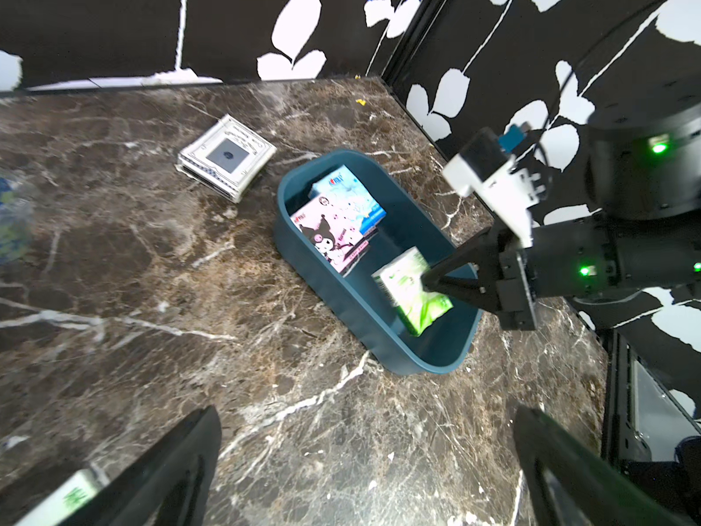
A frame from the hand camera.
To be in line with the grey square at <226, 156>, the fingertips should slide 16 centimeters left.
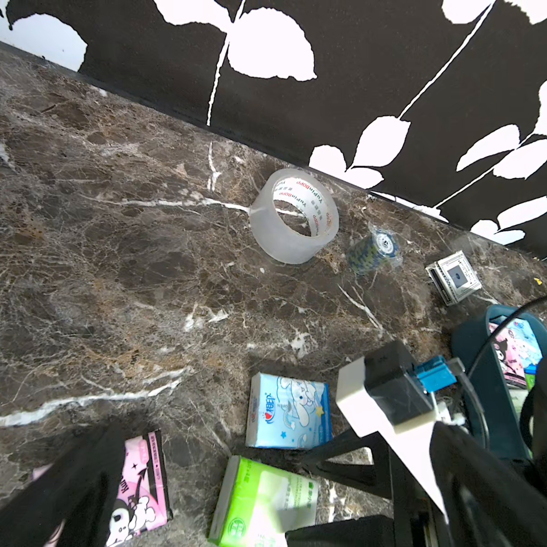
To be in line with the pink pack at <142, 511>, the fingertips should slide 9 centimeters left.
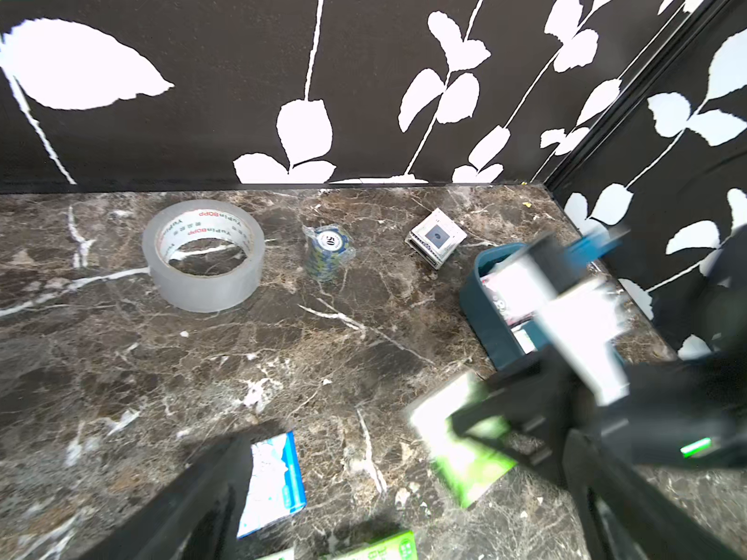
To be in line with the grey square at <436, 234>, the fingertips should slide 3 centimeters right.
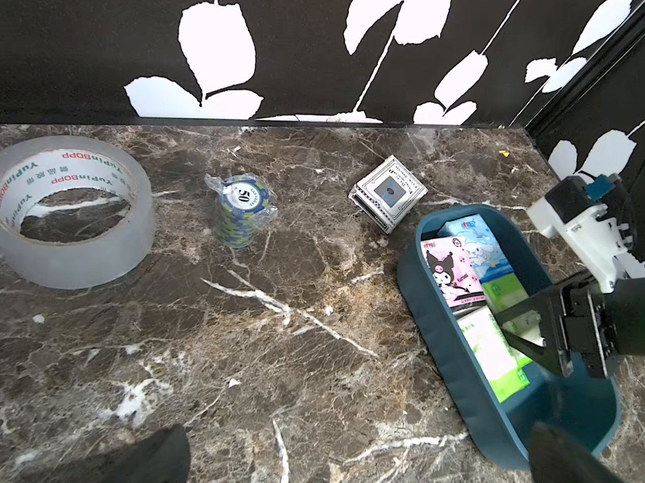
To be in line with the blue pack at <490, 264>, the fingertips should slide 13 centimeters right.
